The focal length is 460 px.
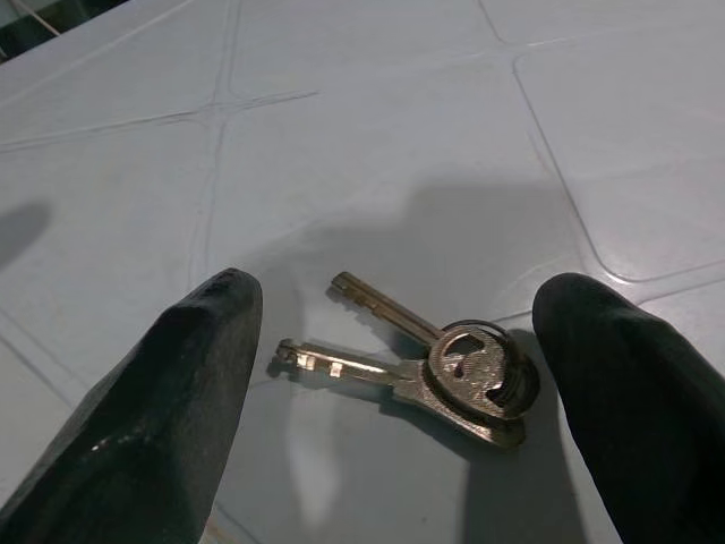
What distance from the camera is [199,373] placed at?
6.4 centimetres

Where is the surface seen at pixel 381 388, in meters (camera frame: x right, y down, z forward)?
(0.004, 0.029, 0.105)

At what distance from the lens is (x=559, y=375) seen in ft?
0.273

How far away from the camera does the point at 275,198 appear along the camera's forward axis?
0.467ft

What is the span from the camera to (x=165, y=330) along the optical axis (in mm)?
70

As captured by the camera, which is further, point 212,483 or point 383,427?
point 383,427

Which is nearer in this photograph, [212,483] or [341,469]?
[212,483]

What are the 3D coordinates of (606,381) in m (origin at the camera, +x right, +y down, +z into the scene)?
(0.039, 0.019, 0.073)

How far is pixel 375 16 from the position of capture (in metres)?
0.195

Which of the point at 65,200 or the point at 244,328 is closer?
the point at 244,328

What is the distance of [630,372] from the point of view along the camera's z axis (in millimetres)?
68

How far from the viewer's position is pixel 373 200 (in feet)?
0.458

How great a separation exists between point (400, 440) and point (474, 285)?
45mm

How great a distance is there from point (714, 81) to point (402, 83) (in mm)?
112

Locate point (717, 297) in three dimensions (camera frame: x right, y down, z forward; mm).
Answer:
(88, 8, 112)

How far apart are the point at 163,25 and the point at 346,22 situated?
8.1 cm

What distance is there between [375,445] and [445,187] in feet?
0.261

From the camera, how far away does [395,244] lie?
0.423ft

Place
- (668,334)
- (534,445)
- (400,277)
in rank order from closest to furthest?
(668,334), (534,445), (400,277)

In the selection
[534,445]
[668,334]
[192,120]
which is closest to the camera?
[668,334]

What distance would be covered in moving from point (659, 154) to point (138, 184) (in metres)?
0.169

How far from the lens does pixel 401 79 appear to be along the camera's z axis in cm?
17.3

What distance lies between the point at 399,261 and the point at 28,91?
0.169 meters
